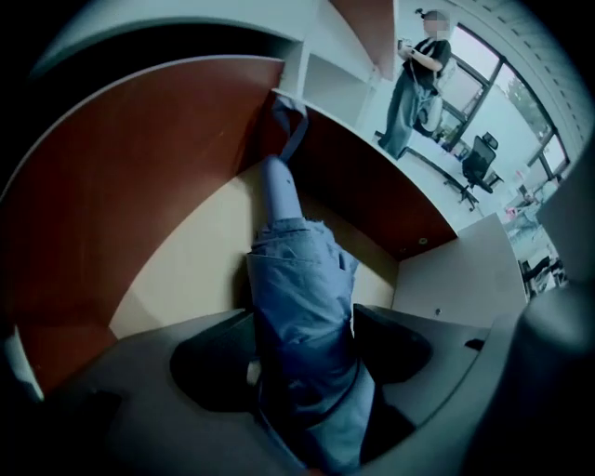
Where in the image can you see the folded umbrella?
(302, 308)

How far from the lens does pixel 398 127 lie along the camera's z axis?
1.03 metres
